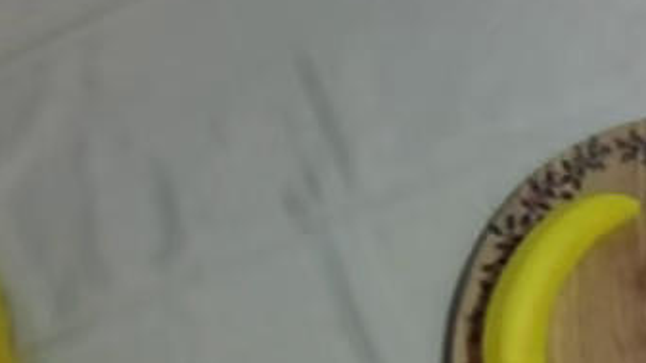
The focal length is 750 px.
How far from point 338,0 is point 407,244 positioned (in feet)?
0.637

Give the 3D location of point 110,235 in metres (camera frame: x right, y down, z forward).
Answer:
(-0.140, 0.034, 0.473)

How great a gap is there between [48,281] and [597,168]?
0.364m

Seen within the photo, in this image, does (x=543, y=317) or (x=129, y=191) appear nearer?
(x=543, y=317)

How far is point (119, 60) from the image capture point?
0.529 m

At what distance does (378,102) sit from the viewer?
492 mm

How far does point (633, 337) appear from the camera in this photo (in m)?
0.403

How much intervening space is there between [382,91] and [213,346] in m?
0.200

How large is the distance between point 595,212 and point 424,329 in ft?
0.413

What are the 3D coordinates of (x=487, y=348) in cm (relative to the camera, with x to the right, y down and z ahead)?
(9.2, 9.3, 40.3)

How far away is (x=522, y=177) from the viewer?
45.9cm

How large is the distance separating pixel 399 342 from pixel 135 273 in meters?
0.172

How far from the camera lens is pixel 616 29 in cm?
50.3

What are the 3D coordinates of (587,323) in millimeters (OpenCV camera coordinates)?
(154, 82, 409)

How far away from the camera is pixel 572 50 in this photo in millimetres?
498

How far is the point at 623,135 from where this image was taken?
0.460 meters

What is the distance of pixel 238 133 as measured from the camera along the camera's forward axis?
49.4 cm

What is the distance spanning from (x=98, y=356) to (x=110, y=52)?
0.733ft

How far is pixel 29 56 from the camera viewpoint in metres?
0.533

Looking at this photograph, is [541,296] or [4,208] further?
[4,208]
